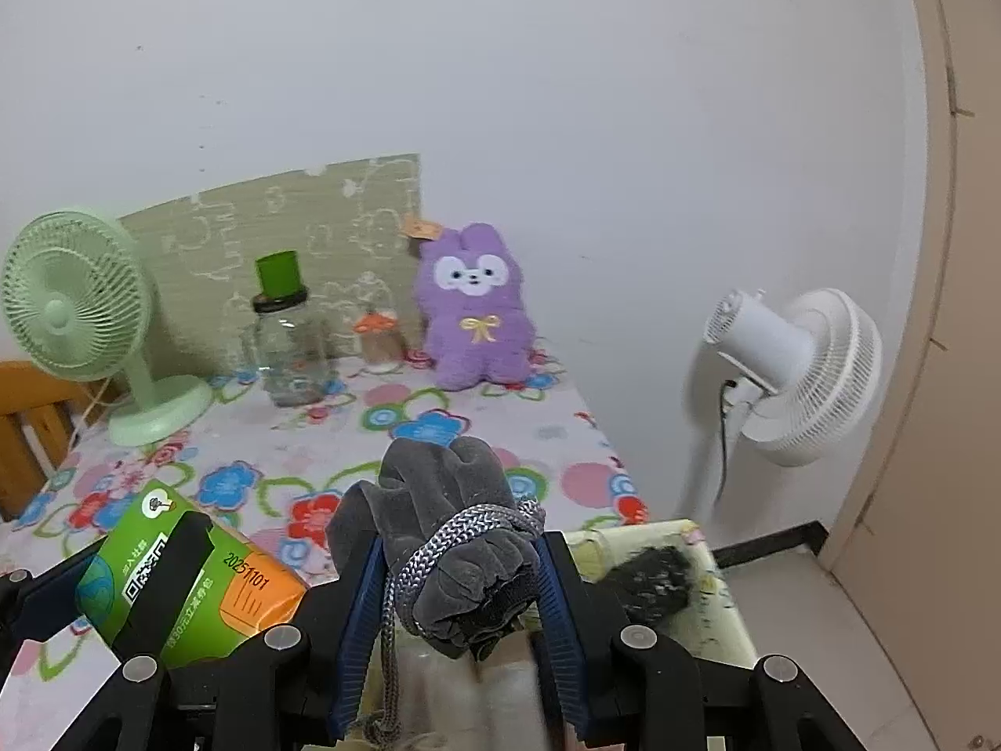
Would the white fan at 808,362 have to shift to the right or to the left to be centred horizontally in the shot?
left
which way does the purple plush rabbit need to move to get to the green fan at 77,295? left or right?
left
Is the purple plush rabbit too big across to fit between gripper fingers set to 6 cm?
Yes
